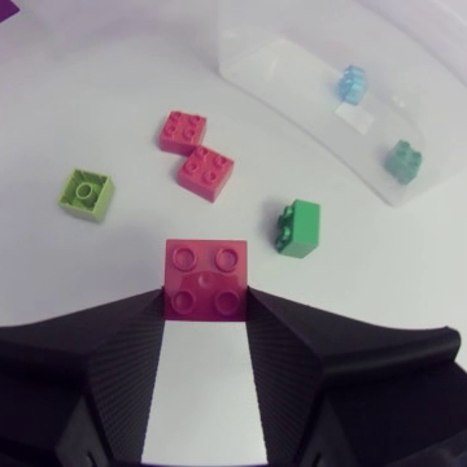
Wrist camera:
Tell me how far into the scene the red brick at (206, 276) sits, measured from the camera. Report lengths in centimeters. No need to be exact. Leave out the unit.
10
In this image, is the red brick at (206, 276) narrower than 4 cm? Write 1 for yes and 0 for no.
1
